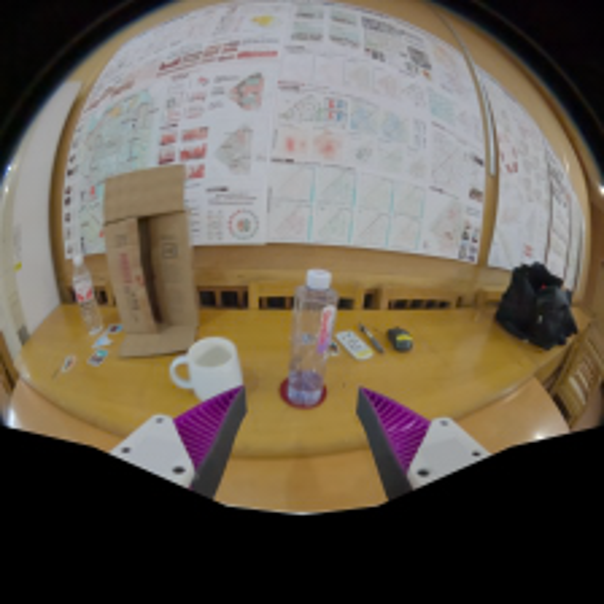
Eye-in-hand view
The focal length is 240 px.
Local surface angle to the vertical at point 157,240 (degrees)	2°
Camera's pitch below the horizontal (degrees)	26°
